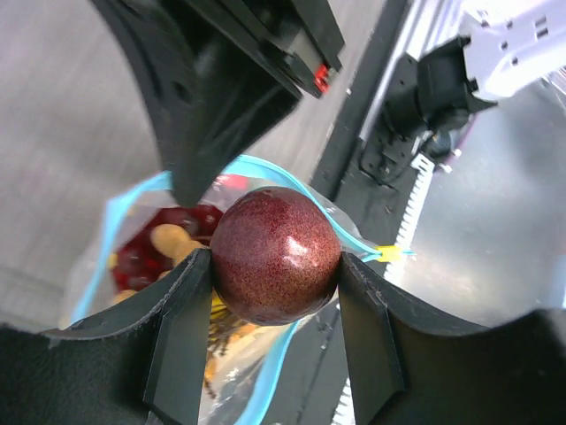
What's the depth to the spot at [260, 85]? 144 millimetres
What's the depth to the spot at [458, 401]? 55 millimetres
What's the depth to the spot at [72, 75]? 355 millimetres
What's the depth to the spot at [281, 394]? 399 millimetres
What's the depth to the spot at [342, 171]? 471 millimetres
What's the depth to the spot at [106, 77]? 367 millimetres
